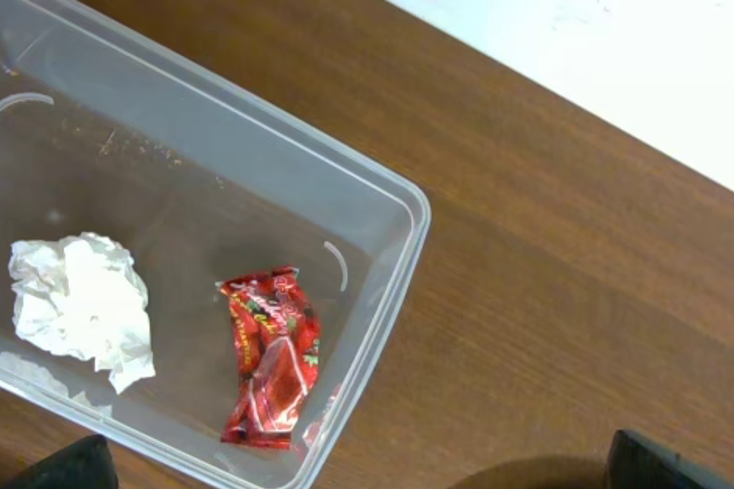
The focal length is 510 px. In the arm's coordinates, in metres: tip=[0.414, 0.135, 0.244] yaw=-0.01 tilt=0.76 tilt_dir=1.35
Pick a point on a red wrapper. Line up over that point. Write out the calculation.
Red wrapper: at (275, 320)
Going straight down, the gripper lands at: (290, 437)
Gap right in the picture ≈ -0.013 m
Gap up in the picture ≈ 0.071 m
Picture right, in the arm's axes = (cos(yaw), sin(yaw)) = (cos(-0.01), sin(-0.01)) = (1.000, -0.010)
Picture up, in the arm's axes = (-sin(yaw), cos(yaw)) = (0.010, 1.000)
Move = gap right · picture right + gap up · picture up = -0.013 · (1.000, -0.010) + 0.071 · (0.010, 1.000) = (-0.012, 0.071) m
Target = tip + move = (0.414, 0.135) + (-0.012, 0.071) = (0.402, 0.206) m
Distance to move = √((-0.012)² + 0.071²) = 0.072 m
Already lined up (within 0.02 m)? 0.072 ≥ 0.02, so no
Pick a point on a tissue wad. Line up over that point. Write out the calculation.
Tissue wad: at (80, 316)
Going straight down, the gripper lands at: (290, 437)
Gap right in the picture ≈ -0.126 m
Gap up in the picture ≈ 0.066 m
Picture right, in the arm's axes = (cos(yaw), sin(yaw)) = (cos(-0.01), sin(-0.01)) = (1.000, -0.010)
Picture up, in the arm's axes = (-sin(yaw), cos(yaw)) = (0.010, 1.000)
Move = gap right · picture right + gap up · picture up = -0.126 · (1.000, -0.010) + 0.066 · (0.010, 1.000) = (-0.125, 0.067) m
Target = tip + move = (0.414, 0.135) + (-0.125, 0.067) = (0.289, 0.202) m
Distance to move = √((-0.125)² + 0.067²) = 0.142 m
Already lined up (within 0.02 m)? 0.142 ≥ 0.02, so no
